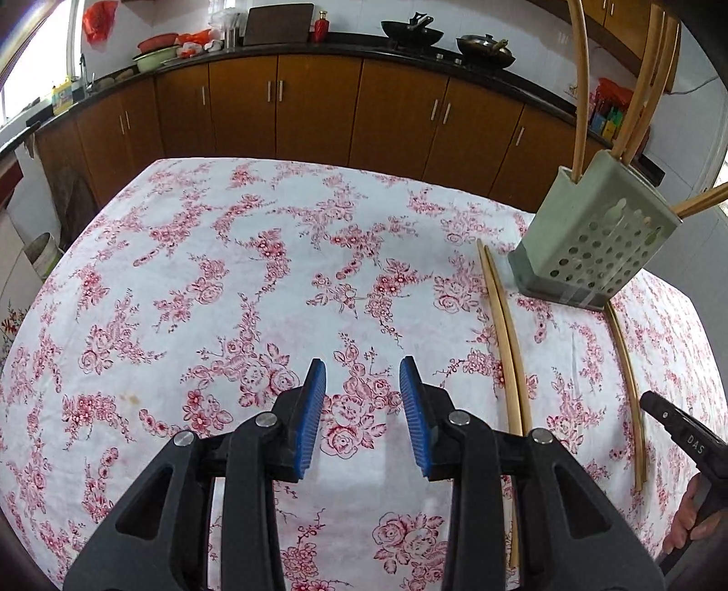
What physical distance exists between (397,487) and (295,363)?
0.292ft

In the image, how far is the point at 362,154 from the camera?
1252 mm

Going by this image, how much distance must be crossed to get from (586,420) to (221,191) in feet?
1.28

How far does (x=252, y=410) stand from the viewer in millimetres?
133

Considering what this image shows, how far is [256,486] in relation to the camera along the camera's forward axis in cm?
5.1

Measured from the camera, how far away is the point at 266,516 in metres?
0.04

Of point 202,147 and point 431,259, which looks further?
point 202,147

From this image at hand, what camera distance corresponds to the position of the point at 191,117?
106.2 centimetres

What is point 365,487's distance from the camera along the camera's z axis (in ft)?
0.38

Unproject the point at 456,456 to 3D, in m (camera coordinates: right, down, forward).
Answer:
(0.025, 0.044, 0.064)

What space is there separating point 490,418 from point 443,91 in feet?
4.25

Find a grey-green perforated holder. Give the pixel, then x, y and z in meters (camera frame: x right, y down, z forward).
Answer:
(591, 245), at (0.182, -0.040, 0.166)

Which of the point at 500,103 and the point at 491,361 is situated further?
the point at 500,103

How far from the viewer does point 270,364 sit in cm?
15.1

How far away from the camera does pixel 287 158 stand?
128.9 centimetres

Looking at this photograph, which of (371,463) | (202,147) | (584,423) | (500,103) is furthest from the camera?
(202,147)

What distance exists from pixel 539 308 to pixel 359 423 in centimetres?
18.3

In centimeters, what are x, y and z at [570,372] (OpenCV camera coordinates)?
(16.6, 6.1, 17.4)
